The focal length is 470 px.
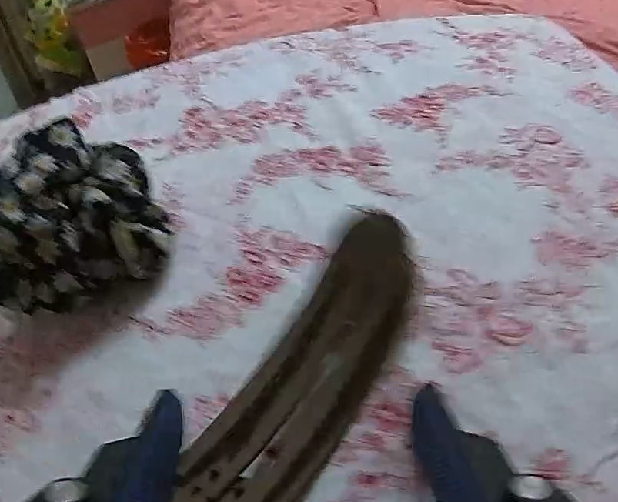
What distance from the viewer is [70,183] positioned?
0.14 metres

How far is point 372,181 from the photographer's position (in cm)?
18.7

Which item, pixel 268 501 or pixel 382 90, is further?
pixel 382 90

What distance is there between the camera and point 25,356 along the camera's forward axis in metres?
0.15

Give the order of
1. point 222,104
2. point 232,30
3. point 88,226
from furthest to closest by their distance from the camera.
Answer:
point 232,30 → point 222,104 → point 88,226

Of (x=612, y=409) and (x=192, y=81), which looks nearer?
(x=612, y=409)

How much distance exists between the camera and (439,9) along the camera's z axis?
0.95 m

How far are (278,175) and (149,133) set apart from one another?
85 millimetres

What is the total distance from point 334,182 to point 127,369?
0.11 metres

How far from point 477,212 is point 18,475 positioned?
0.609 feet

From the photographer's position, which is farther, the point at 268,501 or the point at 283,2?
the point at 283,2

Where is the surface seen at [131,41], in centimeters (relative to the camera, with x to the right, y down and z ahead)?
(-67.5, -81.2, 161.4)

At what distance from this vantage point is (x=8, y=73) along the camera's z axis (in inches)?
69.17

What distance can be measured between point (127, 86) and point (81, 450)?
22.9cm

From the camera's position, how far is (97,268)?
0.15m

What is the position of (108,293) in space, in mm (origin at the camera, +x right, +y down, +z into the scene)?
(-74, 15, 164)

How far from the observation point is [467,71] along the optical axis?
0.24 m

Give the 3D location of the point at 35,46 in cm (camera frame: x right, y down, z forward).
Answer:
(-119.7, -92.4, 171.3)

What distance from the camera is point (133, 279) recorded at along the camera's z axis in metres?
0.17

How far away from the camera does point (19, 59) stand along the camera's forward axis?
1819mm

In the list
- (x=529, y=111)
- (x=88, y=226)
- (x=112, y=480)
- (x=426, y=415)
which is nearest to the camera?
(x=112, y=480)

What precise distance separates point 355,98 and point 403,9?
0.88 meters

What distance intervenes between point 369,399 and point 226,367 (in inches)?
1.73
